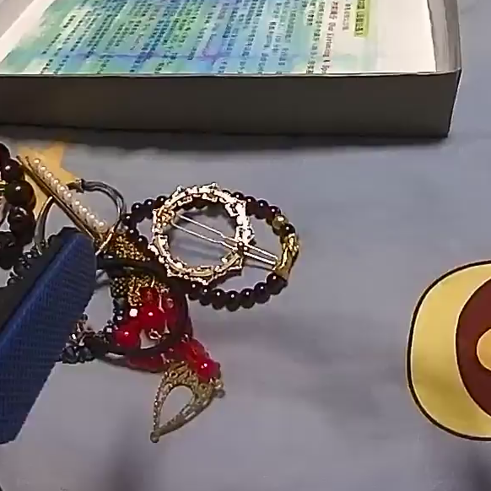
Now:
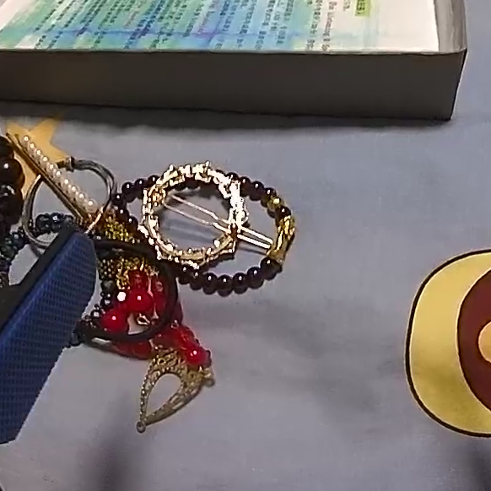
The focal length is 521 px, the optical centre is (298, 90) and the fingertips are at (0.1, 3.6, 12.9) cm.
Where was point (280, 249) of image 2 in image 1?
[285, 265]
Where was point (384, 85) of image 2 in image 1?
[382, 105]
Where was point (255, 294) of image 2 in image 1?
[261, 309]
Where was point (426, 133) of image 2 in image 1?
[424, 151]
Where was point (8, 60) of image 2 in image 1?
[16, 84]
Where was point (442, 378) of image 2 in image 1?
[442, 385]
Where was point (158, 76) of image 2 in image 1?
[163, 99]
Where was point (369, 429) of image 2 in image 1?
[372, 435]
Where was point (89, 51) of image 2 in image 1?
[95, 75]
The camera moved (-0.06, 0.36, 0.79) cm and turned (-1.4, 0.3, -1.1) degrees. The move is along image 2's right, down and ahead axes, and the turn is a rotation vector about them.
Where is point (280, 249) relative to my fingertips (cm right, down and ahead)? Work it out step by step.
In image 1: (285, 265)
Lens distortion: small
With the camera's turn undone = (285, 265) rotated by (1.4, -0.3, 1.1) degrees = (279, 251)
Parallax in y = 251 - 249 = 2 px, too small to triangulate
Depth ≈ 17.7 cm
Right of the camera ≈ -0.6 cm
Down from the camera ≈ 5.6 cm
From the fingertips = (right, down, depth) - fingertips = (-0.6, 5.6, 17.7) - (0.1, 3.6, 12.9) = (-0.7, 2.0, 4.8) cm
Between the fingers? no
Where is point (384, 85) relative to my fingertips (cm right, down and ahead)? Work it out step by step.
In image 1: (382, 105)
Lens distortion: small
With the camera's turn undone = (382, 105) rotated by (1.4, -0.3, 1.1) degrees = (379, 94)
Parallax in y = 94 - 85 = 9 px, too small to triangulate
Depth ≈ 19.9 cm
Right of the camera = (x - centre x) · depth / focal length = (384 - 298) · 19.9 / 521 = 3.3 cm
Down from the camera = (y - centre y) · depth / focal length = (85 - 90) · 19.9 / 521 = -0.2 cm
From the fingertips = (right, down, depth) - fingertips = (3.3, -0.2, 19.9) - (0.1, 3.6, 12.9) = (3.2, -3.8, 7.0) cm
Between the fingers? no
